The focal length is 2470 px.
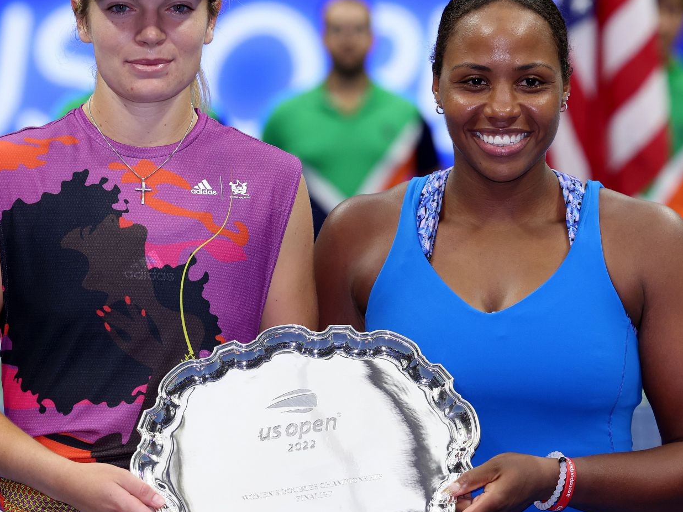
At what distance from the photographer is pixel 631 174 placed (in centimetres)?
1103

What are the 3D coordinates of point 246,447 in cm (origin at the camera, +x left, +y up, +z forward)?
(16, -32, 411)

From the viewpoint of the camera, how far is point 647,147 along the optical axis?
11.0m

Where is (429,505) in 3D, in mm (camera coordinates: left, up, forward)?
(-144, -409, 4050)

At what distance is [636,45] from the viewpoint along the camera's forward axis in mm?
11052

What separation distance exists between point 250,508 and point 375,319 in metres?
0.59

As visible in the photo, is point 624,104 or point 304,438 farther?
point 624,104

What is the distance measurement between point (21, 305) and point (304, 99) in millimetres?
8735

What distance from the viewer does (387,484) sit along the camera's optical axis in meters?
4.14

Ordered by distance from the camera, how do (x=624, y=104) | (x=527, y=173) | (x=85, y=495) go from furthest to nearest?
(x=624, y=104) → (x=527, y=173) → (x=85, y=495)

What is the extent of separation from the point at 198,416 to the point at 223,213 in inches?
14.1

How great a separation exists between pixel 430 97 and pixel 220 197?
53.7 ft

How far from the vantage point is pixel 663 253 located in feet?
14.2

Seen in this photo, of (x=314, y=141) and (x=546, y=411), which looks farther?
(x=314, y=141)

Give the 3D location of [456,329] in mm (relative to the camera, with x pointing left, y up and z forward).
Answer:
(-201, -128, 4322)

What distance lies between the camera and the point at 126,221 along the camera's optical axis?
161 inches

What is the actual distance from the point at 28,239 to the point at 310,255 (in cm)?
59

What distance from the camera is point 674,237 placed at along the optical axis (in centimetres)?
436

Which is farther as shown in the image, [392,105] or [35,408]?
[392,105]

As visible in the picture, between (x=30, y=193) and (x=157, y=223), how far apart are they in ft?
0.72

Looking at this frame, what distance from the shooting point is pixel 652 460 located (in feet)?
14.1

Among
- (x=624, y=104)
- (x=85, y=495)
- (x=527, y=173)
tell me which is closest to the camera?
(x=85, y=495)

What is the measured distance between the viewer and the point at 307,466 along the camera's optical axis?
412 cm
